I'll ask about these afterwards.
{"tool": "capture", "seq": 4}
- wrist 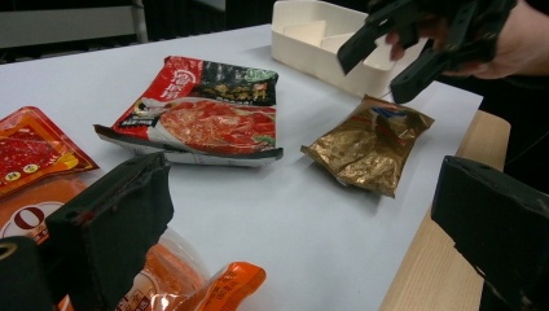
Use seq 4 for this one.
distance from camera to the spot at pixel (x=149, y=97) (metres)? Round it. From the lens, the spot at pixel (x=149, y=97) is about 0.29 meters away.
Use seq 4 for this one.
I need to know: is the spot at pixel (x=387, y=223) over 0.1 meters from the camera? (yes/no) yes
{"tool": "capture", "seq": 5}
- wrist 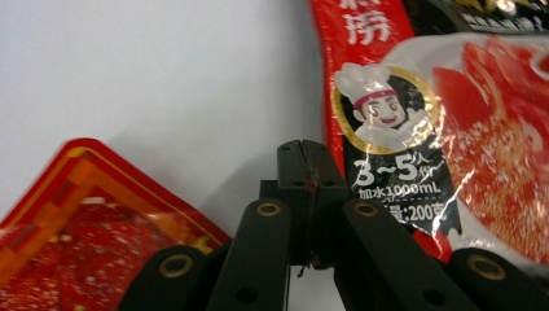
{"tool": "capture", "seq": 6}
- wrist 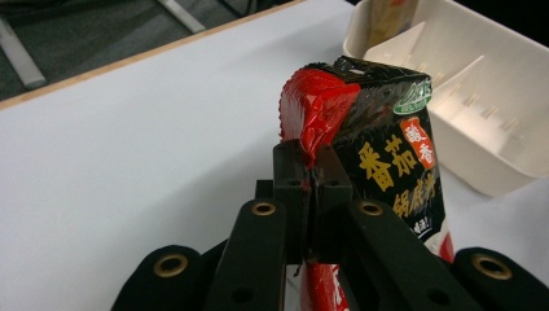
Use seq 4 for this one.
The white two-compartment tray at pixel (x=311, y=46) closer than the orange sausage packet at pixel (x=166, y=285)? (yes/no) no
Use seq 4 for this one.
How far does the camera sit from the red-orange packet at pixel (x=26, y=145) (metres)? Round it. From the lens, the red-orange packet at pixel (x=26, y=145) is about 0.22 meters away.
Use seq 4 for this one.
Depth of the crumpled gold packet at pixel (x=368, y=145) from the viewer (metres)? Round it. The distance from the camera to the crumpled gold packet at pixel (x=368, y=145) is 0.27 meters.
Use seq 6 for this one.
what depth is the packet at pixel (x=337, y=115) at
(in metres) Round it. The packet at pixel (x=337, y=115) appears at a camera distance of 0.11 meters.
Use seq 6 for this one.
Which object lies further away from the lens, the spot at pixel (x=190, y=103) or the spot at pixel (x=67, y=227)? Of the spot at pixel (x=190, y=103) and the spot at pixel (x=67, y=227), the more distant from the viewpoint is the spot at pixel (x=190, y=103).
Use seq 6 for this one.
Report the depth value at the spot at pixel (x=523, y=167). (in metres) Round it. Seen from the camera, the spot at pixel (x=523, y=167) lies at a depth of 0.29 meters.
